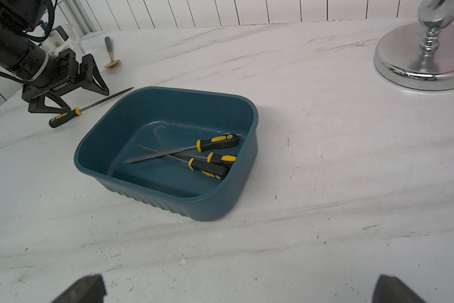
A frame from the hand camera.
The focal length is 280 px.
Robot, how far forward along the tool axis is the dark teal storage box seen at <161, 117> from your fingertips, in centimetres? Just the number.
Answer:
37.5
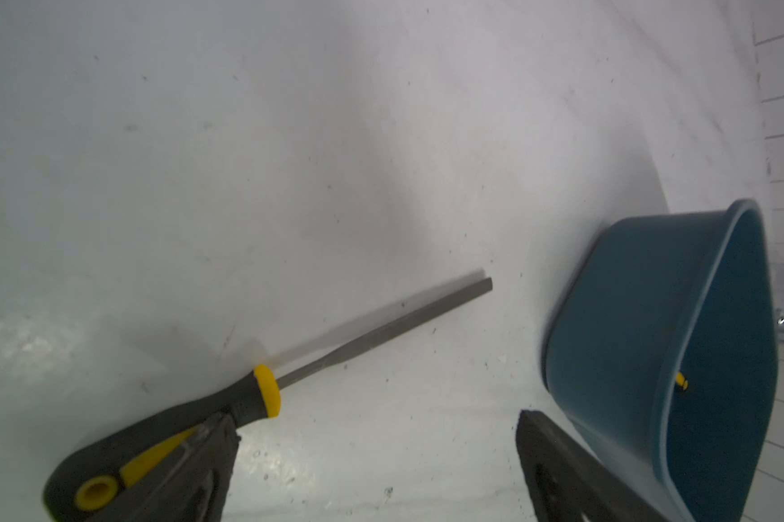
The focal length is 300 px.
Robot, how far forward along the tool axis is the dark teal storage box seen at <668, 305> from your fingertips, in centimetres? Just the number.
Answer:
7.1
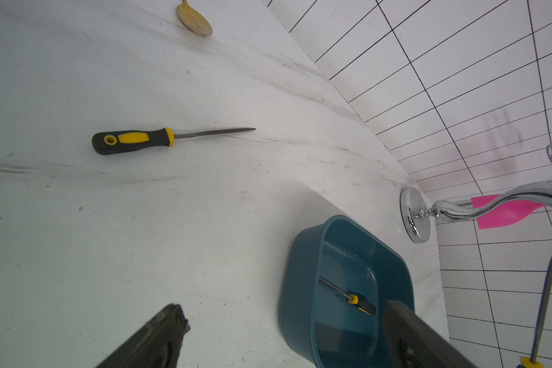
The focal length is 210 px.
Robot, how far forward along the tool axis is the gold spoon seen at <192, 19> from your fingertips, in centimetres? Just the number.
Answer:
25.4
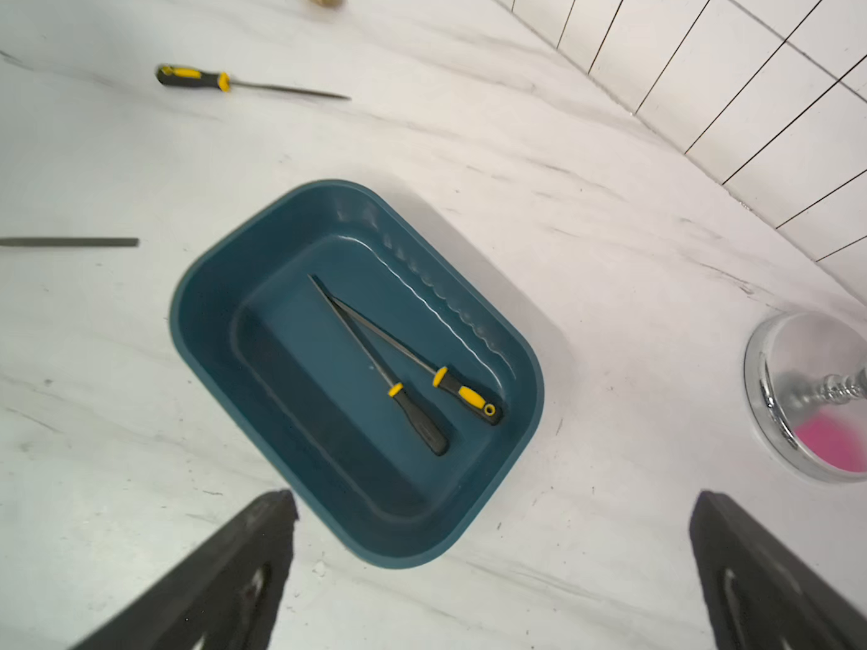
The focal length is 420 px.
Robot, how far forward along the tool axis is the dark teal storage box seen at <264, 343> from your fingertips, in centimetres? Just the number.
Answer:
21.2
